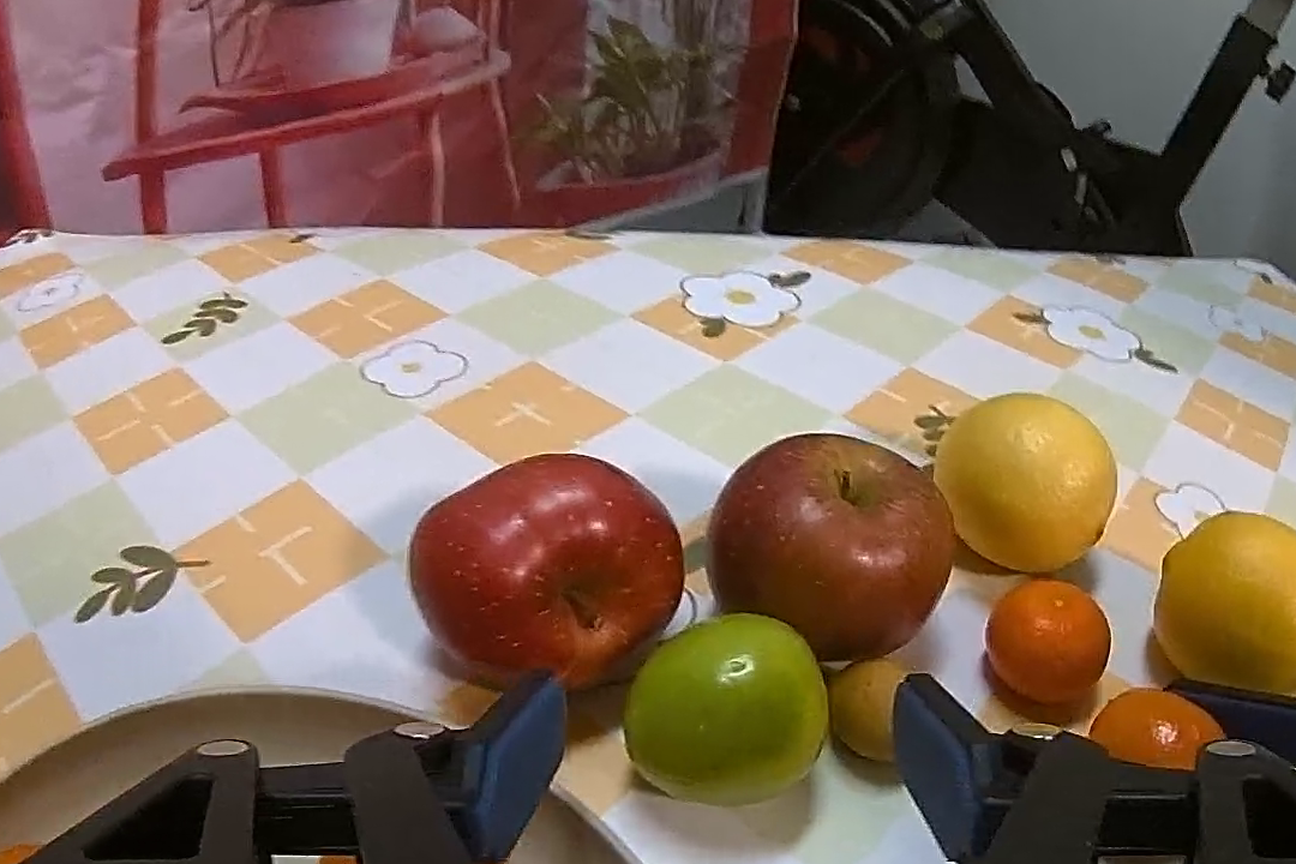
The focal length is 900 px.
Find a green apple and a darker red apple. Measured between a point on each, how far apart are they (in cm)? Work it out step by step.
Green apple: pixel (726, 707), depth ≈ 19.4 cm
Darker red apple: pixel (834, 545), depth ≈ 22.1 cm
Offset across the image ≈ 4.3 cm
Depth offset = 22.1 - 19.4 = 2.7 cm
Distance = √(offset across the image² + depth offset²) = √(4.3² + 2.7²) = 5.1 cm
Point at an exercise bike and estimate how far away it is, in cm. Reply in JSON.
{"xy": [1044, 125], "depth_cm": 101.1}
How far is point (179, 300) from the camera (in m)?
0.380
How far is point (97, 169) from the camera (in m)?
0.604
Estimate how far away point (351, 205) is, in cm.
84.5
